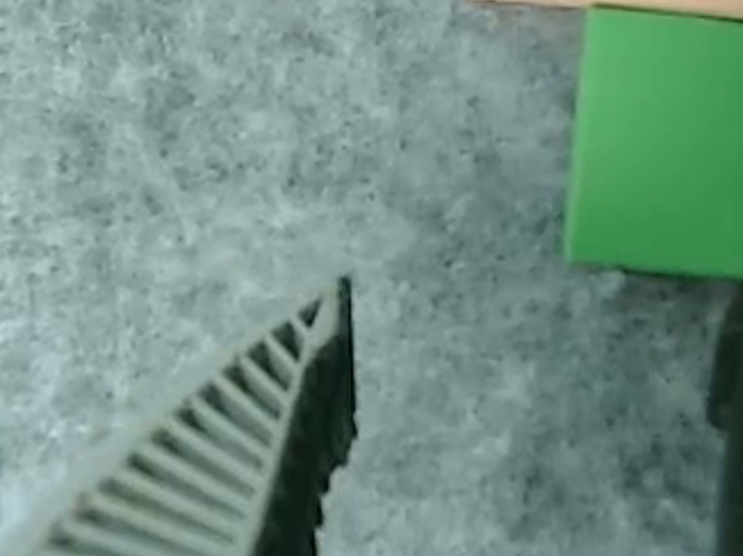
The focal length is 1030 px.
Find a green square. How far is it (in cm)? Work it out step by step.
Pixel: (705, 117)
Edges: (693, 275), (718, 21)
Apparent size = √((718 − 693)² + (275 − 21)²) = 255 px
Actual size ≈ 3.1 cm
Depth = focal length × actual size / apparent size = 1030 × 3.1 / 255 = 12.5 cm
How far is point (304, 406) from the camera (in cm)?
10.2
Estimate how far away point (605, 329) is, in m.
0.138
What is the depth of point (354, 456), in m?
0.139
